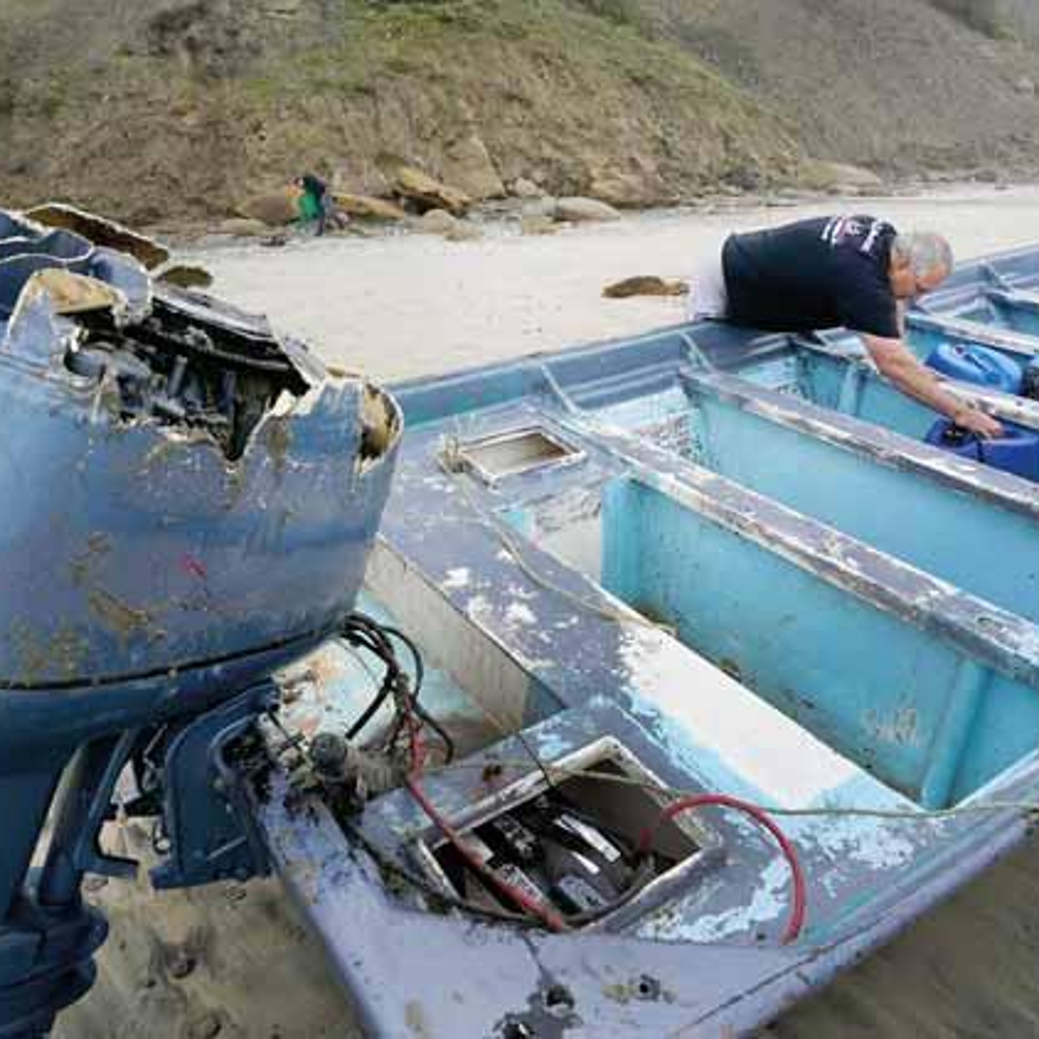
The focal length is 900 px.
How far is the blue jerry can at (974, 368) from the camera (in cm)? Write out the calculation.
Opposite edges: (928, 353), (1023, 378)
Real size ≈ 37.3 cm
Apparent size = sqrt((1023 - 928)^2 + (378 - 353)^2) = 98 px
Distance = focal length * real size / apparent size = 900 * 37.3 / 98 = 342.6 cm
